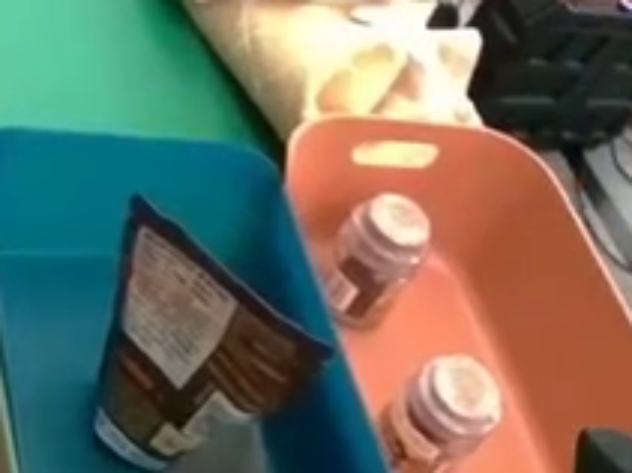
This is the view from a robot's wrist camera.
**Question:** What's the camera's distance to the orange tray at (570, 324) in mm?
**Answer:** 455 millimetres from the camera.

**Question:** What's the camera's distance to the blue tray at (46, 237) in mm?
**Answer:** 419 millimetres from the camera.

**Question:** What's the camera's distance to the surface at (360, 61) in mm?
**Answer:** 529 millimetres from the camera.

**Question:** What's the camera's distance to the surface at (91, 4) in mm?
**Answer:** 557 millimetres from the camera.

